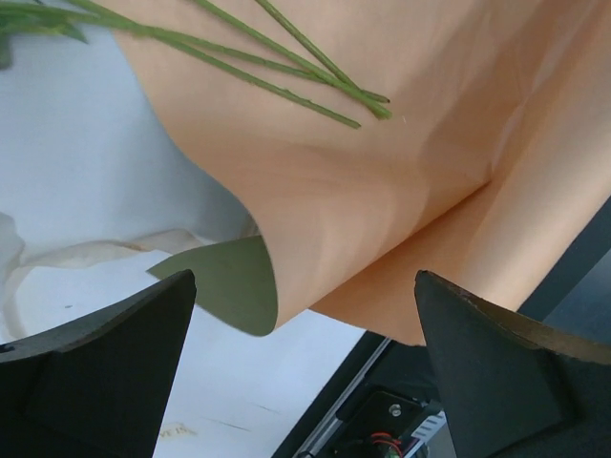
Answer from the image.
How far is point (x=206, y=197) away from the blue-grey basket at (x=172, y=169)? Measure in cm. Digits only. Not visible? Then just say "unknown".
unknown
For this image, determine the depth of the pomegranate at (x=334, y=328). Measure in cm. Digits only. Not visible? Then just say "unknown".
unknown
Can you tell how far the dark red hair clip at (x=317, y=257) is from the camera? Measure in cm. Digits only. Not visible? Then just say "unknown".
unknown
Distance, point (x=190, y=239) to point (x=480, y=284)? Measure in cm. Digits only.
23.2
